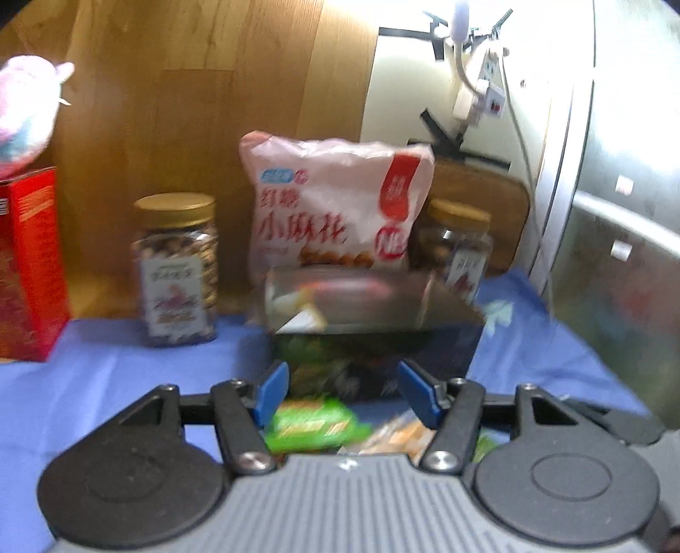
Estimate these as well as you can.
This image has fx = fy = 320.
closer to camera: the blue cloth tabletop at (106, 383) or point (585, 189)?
the blue cloth tabletop at (106, 383)
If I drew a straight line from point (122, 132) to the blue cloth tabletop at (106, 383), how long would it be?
11.0 inches
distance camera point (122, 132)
10.5 inches
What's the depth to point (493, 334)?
16.4 inches
